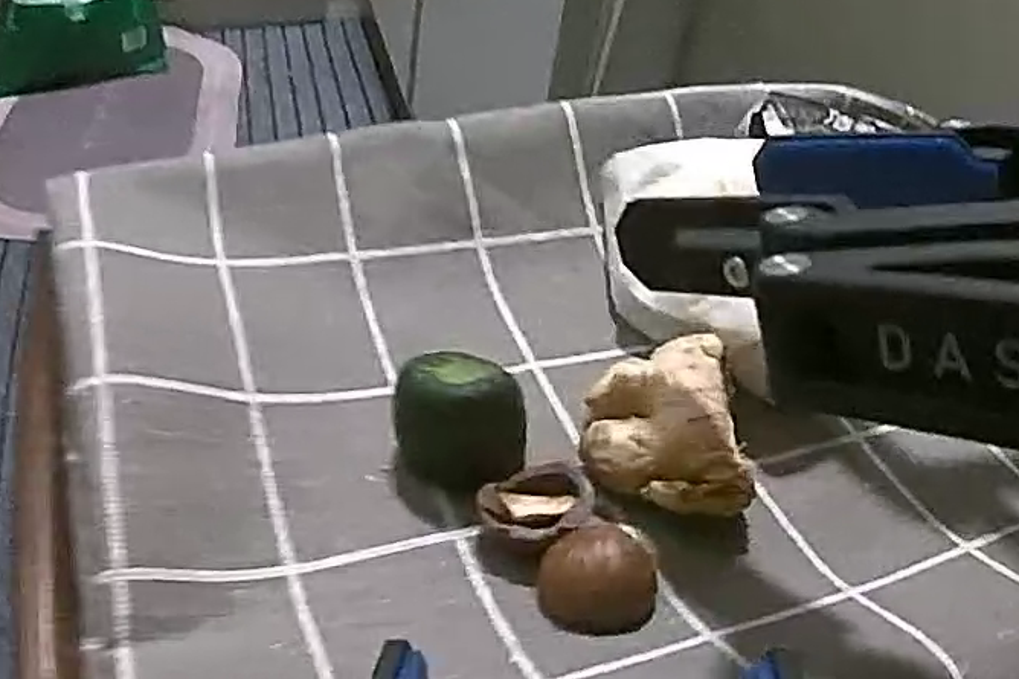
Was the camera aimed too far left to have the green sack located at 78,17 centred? No
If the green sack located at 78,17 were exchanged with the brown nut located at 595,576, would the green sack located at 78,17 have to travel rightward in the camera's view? Yes
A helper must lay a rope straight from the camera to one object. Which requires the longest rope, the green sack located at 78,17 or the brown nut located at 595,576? The green sack
